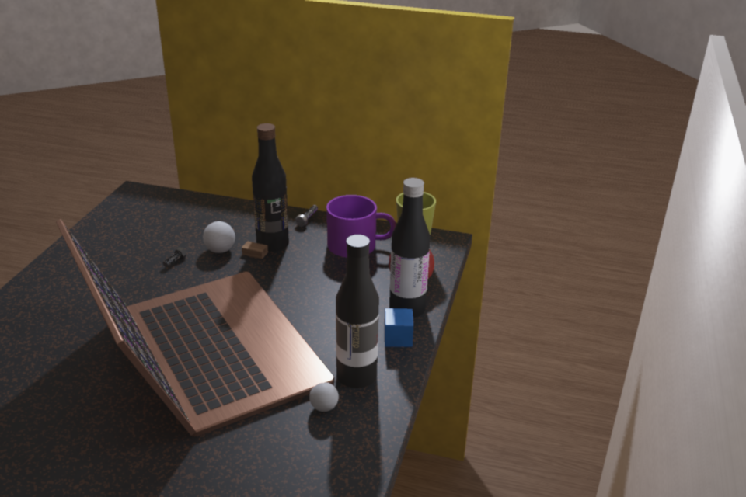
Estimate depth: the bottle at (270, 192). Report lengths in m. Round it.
Approximately 1.4 m.
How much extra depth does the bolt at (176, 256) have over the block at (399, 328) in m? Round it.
Approximately 0.2 m.
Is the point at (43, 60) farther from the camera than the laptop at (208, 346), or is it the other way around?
The point at (43, 60).
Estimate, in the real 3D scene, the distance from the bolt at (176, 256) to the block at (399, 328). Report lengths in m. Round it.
Approximately 0.4 m.
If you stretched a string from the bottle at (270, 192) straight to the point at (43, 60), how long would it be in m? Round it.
Approximately 3.4 m.
